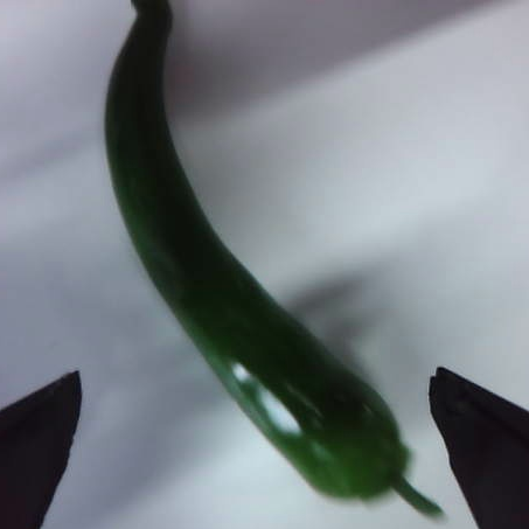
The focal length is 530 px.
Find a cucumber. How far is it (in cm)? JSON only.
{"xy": [215, 280], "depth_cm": 14.0}
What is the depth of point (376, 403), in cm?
11.3
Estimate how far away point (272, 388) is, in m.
0.14
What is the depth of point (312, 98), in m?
0.18
